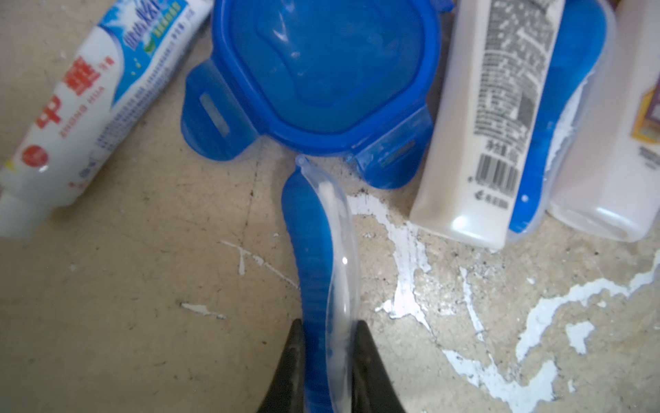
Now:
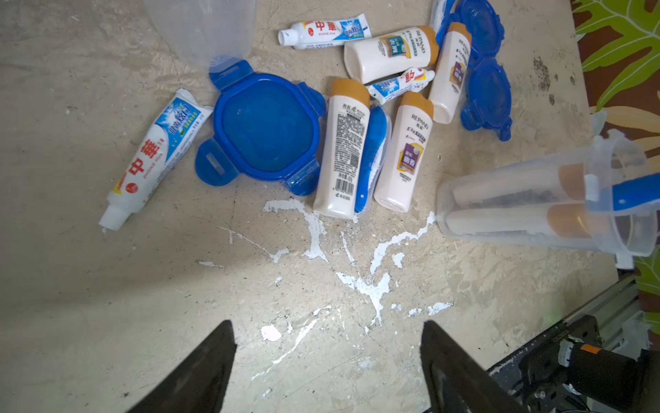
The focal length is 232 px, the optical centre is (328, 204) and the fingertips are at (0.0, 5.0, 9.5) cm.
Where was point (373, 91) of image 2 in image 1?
out of view
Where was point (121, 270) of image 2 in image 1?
[50, 305]
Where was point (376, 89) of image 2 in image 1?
out of view
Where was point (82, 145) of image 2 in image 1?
out of view
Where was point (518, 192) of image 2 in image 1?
out of view
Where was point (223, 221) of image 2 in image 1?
[230, 231]
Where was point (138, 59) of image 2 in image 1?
out of view
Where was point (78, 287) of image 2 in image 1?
out of view
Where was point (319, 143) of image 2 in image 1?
[436, 71]
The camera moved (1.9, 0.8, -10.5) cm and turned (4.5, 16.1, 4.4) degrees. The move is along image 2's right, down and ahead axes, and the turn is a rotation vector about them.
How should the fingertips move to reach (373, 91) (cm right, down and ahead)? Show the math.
Match in image 1: out of view, so can't triangulate
Estimated depth ≈ 23.3 cm
Right of the camera ≈ 4.6 cm
Down from the camera ≈ -10.6 cm
From the fingertips = (right, down, depth) - fingertips = (4.6, -10.6, 23.3) - (0.0, 5.0, 9.5) = (4.6, -15.6, 13.8) cm
Between the fingers? no
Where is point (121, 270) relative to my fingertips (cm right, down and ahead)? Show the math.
Match in image 1: (50, 305)
Lens distortion: small
Without the rotation = (50, 305) rotated by (-4.5, -16.1, -4.4) degrees = (-213, 438)
Parallax in x = -213 - 121 = -334 px
Pixels from centre = -213 - 328 = -541 px
Depth = (focal length * move right - pixels from centre * move ahead) / parallax = (232 * 1.9 - (-541) * (-10.5)) / (-334) = (440.8 - 5680.5) / (-334) = -5239.7 / (-334) = 15.7 cm
Right of the camera ≈ -14.0 cm
Down from the camera ≈ 4.2 cm
From the fingertips = (right, down, depth) - fingertips = (-14.0, 4.2, 15.7) - (0.0, 5.0, 9.5) = (-14.0, -0.8, 6.2) cm
Between the fingers? no
